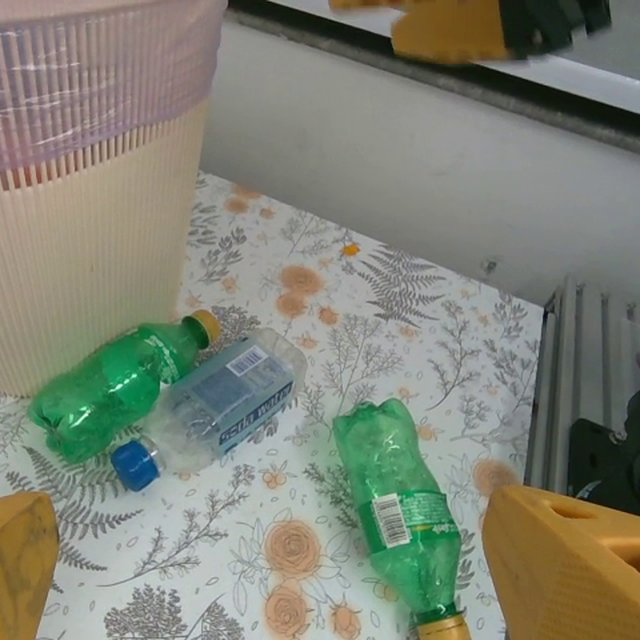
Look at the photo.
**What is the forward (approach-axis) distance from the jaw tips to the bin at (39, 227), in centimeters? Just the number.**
22.1

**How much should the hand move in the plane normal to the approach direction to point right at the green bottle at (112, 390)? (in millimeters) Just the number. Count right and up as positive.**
-108, -132

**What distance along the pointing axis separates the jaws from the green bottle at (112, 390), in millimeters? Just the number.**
243

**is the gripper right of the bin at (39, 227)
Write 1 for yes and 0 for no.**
1

